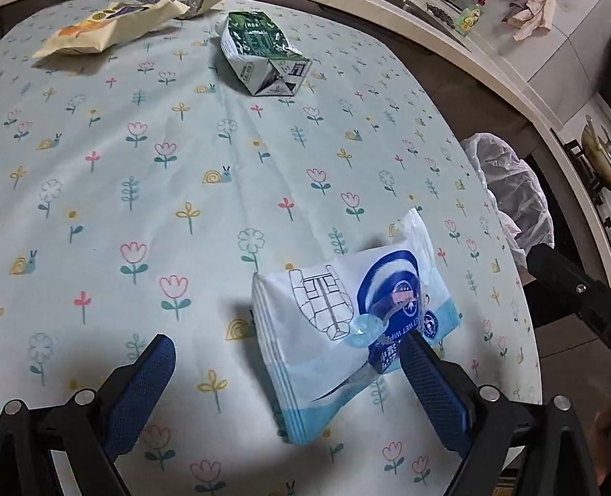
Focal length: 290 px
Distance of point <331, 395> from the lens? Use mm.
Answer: That's 119 mm.
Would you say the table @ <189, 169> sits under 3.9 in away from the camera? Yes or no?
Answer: no
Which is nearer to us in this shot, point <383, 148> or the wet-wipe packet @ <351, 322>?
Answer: the wet-wipe packet @ <351, 322>
